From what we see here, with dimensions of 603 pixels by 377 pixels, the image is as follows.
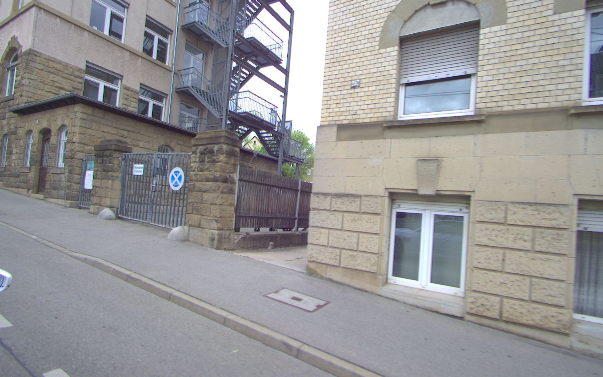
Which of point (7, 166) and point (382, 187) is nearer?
point (382, 187)

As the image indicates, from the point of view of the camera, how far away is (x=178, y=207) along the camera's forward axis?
47.2ft

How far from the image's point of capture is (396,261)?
5.29 meters

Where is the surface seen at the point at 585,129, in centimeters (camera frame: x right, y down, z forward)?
(352, -81, 386)

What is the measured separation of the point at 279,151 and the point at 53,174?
1176cm

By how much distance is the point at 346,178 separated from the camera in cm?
545

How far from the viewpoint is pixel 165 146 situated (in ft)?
45.3

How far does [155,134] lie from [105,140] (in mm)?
2055

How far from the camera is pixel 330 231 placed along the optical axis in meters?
5.56

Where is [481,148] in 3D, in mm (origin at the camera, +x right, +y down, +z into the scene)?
(2555, -666, 4440)

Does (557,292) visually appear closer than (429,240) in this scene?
Yes

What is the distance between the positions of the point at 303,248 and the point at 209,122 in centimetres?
1349

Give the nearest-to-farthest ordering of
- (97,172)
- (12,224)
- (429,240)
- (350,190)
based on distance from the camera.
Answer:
(429,240) < (350,190) < (12,224) < (97,172)

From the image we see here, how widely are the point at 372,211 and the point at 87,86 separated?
69.2ft

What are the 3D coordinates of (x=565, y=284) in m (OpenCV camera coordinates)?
(3.26, 1.04, 3.84)

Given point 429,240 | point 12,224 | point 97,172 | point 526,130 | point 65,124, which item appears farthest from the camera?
point 65,124

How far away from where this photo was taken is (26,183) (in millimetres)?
12592

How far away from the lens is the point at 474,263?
14.4ft

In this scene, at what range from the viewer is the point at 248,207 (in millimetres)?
8016

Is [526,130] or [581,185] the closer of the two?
[581,185]

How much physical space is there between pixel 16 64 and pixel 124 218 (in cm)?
1168

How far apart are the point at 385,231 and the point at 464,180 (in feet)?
4.56

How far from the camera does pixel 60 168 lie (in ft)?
36.7
